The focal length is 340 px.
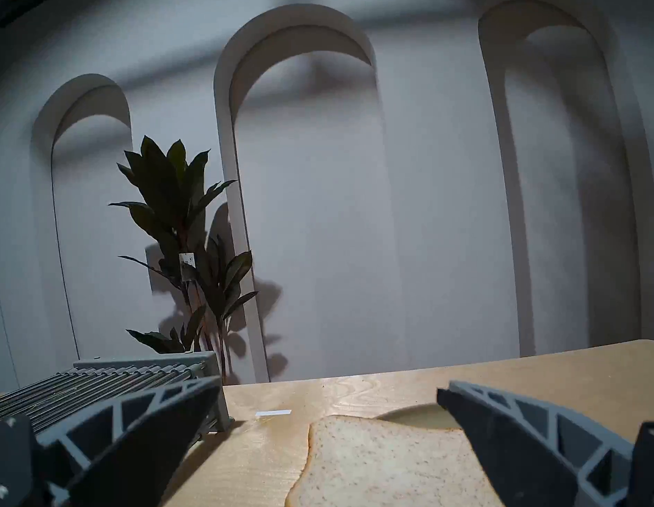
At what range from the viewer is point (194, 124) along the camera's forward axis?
5.530ft

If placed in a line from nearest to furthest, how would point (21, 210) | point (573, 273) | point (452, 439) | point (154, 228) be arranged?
point (452, 439)
point (154, 228)
point (573, 273)
point (21, 210)

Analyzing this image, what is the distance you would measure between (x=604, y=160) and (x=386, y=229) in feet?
4.010

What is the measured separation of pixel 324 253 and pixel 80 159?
1658mm

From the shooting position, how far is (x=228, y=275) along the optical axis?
160.6 cm

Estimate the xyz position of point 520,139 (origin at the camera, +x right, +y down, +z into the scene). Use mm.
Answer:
(987, -595, 1663)

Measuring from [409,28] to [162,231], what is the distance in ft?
4.844

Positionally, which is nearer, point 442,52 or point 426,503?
point 426,503

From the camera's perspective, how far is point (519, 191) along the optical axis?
1662 mm

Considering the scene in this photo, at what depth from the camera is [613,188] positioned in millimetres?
1584

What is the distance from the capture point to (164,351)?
1430 millimetres

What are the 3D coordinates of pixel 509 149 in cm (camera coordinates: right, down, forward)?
(92.9, -54.3, 167.1)

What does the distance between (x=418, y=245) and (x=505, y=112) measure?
2.823 ft

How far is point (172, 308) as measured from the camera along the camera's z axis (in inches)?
67.11

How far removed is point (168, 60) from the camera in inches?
67.33

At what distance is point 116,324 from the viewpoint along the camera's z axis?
1954 millimetres

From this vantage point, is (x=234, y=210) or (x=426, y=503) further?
(x=234, y=210)

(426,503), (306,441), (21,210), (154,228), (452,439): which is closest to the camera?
(426,503)

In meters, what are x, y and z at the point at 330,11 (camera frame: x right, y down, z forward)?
(0.012, -1.212, 1.637)

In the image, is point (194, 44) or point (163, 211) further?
point (194, 44)

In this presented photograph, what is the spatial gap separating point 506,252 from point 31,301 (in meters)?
2.697

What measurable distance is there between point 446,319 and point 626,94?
1.508m

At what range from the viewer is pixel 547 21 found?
1636 mm
